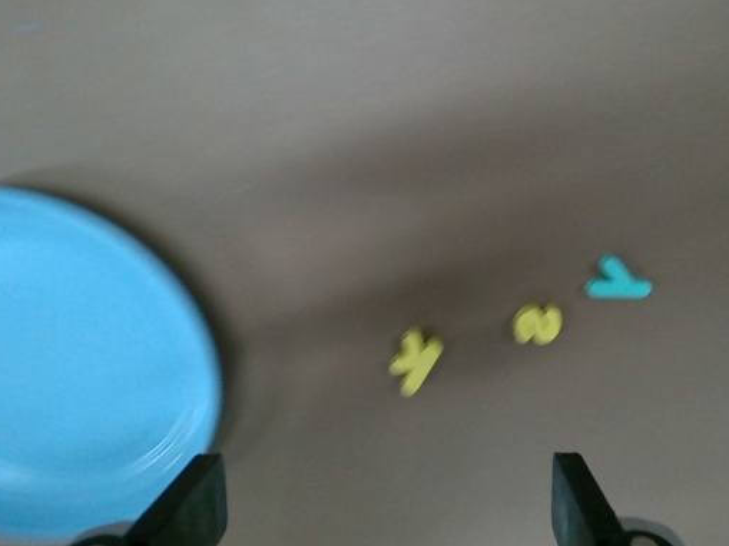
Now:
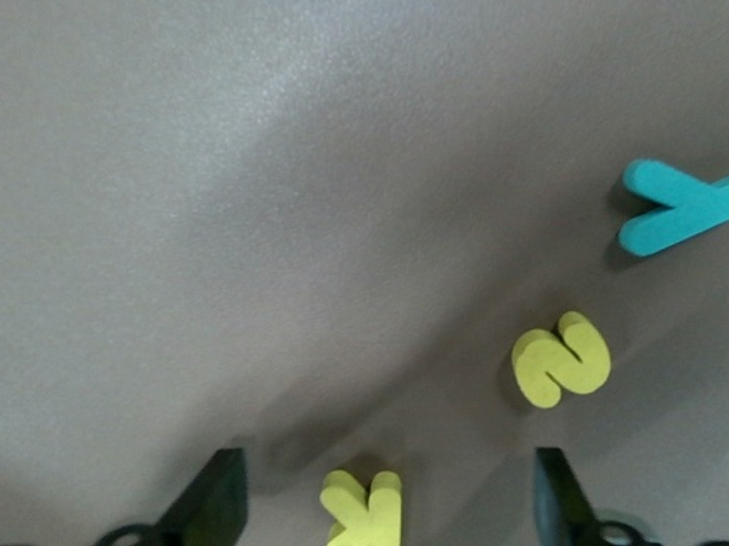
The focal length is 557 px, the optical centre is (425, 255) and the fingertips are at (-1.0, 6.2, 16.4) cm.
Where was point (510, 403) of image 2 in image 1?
[504, 334]
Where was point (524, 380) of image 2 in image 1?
[518, 327]
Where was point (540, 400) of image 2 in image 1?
[519, 339]
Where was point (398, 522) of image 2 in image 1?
[431, 364]
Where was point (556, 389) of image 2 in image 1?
[528, 336]
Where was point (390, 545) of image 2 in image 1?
[421, 373]
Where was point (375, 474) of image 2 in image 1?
[433, 336]
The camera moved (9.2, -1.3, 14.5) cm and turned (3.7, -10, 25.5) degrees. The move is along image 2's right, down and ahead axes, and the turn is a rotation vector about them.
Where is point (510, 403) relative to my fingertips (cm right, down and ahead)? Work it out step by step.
In image 1: (504, 334)
Lens distortion: small
Without the rotation = (504, 334) rotated by (-3.7, 10, -25.5) degrees = (641, 308)
Shift in x = 641 - 510 = 131 px
Pixels from centre = 641 - 425 = 216 px
Depth = (focal length · move right - pixels from centre · move ahead) / shift = (557 · 9.2 - 216 · 14.5) / 131 = (5124.4 - 3132) / 131 = 1992.4 / 131 = 15.2 cm
Right of the camera = (x - centre x) · depth / focal length = (510 - 425) · 15.2 / 557 = 2.3 cm
Down from the camera = (y - centre y) · depth / focal length = (403 - 255) · 15.2 / 557 = 4.0 cm
Offset = (right, down, depth) - fingertips = (2.3, 4.0, 15.2) - (-1.0, 6.2, 16.4) = (3.3, -2.2, -1.2) cm
Would the fingertips close on that exact spot? no
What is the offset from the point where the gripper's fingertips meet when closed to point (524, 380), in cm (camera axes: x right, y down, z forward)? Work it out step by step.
In image 1: (518, 327)
Lens distortion: small
Without the rotation = (518, 327) rotated by (-3.7, 10, -25.5) degrees = (652, 295)
Shift in x = 652 - 524 = 128 px
Pixels from centre = 652 - 425 = 227 px
Depth = (focal length · move right - pixels from centre · move ahead) / shift = (557 · 9.2 - 227 · 14.5) / 128 = (5124.4 - 3291.5) / 128 = 1832.9 / 128 = 14.3 cm
Right of the camera = (x - centre x) · depth / focal length = (524 - 425) · 14.3 / 557 = 2.5 cm
Down from the camera = (y - centre y) · depth / focal length = (380 - 255) · 14.3 / 557 = 3.2 cm
Offset = (right, down, depth) - fingertips = (2.5, 3.2, 14.3) - (-1.0, 6.2, 16.4) = (3.5, -3.0, -2.1) cm
Would the fingertips close on that exact spot? no
